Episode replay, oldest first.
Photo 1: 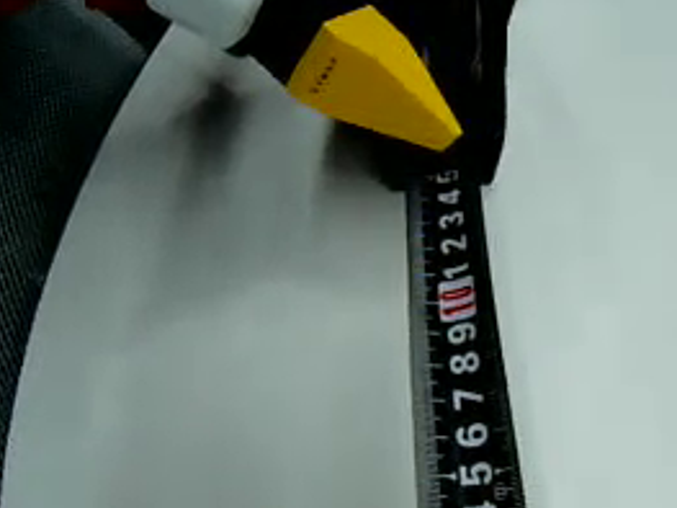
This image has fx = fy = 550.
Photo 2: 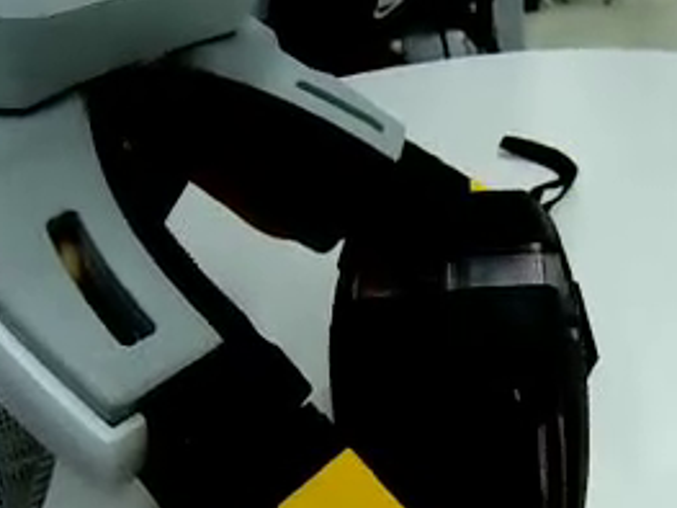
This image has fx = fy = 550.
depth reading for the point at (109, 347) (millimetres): 73
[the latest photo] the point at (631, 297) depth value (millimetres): 181
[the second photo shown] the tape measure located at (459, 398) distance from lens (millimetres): 88
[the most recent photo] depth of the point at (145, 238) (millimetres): 89
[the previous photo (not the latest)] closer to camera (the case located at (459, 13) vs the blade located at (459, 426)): blade
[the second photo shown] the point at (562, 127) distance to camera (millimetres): 305
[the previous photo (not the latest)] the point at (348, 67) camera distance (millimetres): 151
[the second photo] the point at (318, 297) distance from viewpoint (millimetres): 235
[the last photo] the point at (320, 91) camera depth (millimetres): 152
